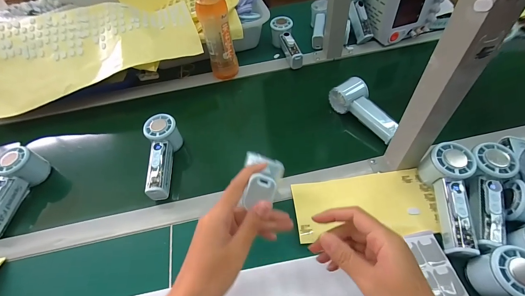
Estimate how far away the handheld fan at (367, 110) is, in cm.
49.3
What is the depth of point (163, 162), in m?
0.447
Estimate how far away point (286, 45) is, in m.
0.632
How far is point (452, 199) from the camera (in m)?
0.346
